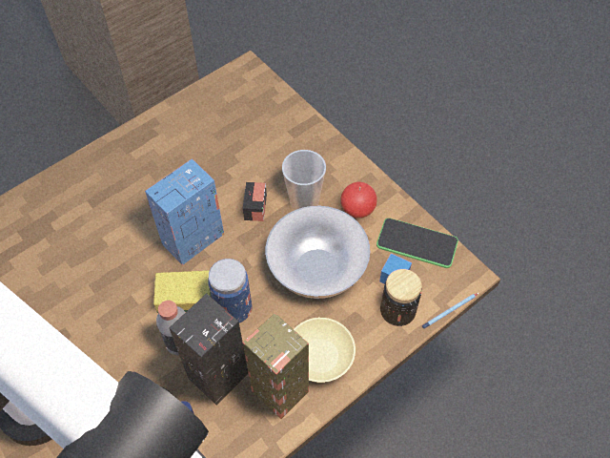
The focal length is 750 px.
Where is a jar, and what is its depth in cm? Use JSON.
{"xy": [400, 297], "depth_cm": 124.3}
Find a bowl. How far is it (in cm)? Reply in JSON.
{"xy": [317, 251], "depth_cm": 140.7}
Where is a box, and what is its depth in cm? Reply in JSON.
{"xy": [277, 364], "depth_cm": 107.3}
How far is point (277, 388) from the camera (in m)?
1.117
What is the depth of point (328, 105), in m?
2.812
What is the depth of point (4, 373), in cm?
61.4
